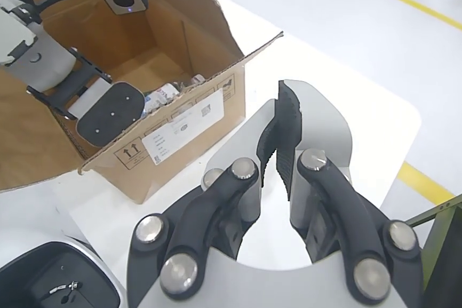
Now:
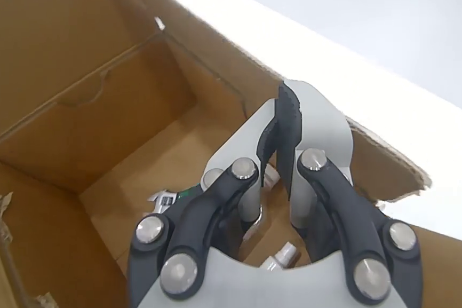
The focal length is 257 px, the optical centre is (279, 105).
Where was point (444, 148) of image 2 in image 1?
[320, 80]
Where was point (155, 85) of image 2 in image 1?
[127, 25]
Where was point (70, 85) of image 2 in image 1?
[74, 10]
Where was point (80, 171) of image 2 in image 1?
hidden
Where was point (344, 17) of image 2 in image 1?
[293, 21]
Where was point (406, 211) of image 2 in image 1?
hidden
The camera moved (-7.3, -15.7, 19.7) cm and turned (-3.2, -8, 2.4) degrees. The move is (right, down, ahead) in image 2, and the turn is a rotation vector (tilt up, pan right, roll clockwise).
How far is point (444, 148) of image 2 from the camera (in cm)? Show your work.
In image 1: (320, 80)
Lens distortion: too large to triangulate
Estimated depth: about 36.6 cm
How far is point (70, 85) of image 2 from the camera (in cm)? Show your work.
In image 1: (74, 10)
Lens distortion: too large to triangulate
Estimated depth: about 27.4 cm
